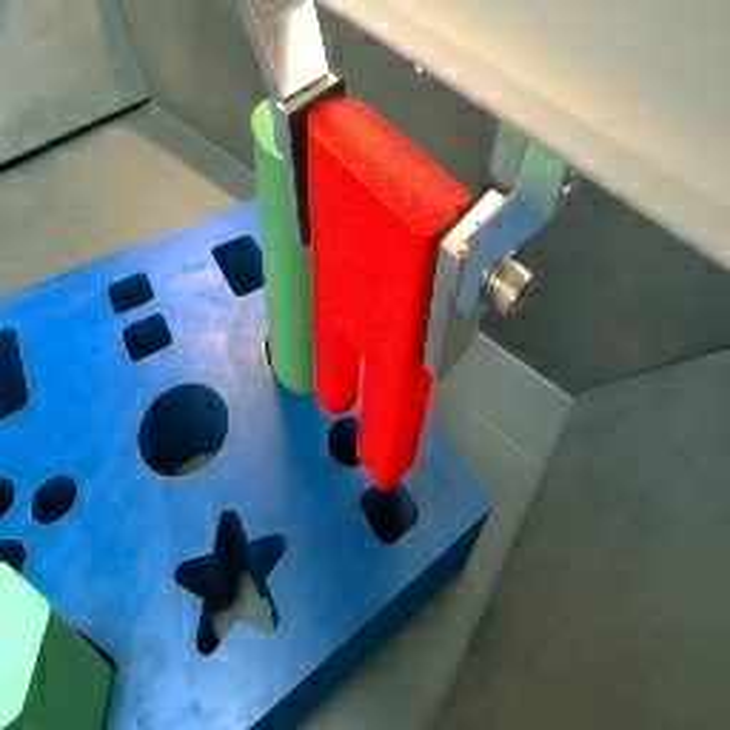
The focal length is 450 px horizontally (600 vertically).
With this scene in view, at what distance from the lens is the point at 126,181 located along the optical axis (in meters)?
0.410

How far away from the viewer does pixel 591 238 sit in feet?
0.887

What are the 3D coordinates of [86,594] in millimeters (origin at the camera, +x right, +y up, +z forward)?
(-108, -69, 176)

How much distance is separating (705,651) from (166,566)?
20.2cm

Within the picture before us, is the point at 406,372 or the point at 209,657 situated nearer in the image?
the point at 406,372

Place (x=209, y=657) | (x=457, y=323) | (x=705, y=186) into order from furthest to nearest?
(x=209, y=657) > (x=457, y=323) > (x=705, y=186)

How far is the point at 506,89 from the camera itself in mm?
77

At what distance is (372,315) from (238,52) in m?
0.341

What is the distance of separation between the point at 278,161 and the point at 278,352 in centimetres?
8.1

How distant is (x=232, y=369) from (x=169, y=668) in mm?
113

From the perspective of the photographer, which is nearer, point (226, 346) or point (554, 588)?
point (554, 588)

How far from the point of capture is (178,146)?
0.447 meters

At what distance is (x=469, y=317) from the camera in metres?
0.114

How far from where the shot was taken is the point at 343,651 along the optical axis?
180 mm

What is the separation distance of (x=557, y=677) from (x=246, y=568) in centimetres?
15.0

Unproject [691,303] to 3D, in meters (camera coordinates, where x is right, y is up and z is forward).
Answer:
(0.191, 0.026, 0.251)

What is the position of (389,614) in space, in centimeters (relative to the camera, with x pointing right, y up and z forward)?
(1.4, -8.2, 19.5)

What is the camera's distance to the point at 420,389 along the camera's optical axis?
14.1cm

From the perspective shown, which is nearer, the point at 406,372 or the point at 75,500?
the point at 406,372

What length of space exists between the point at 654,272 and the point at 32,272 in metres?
0.432

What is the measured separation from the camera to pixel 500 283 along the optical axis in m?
0.101

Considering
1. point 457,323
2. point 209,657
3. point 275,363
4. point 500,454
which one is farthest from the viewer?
point 500,454

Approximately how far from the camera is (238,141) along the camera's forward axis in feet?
1.407
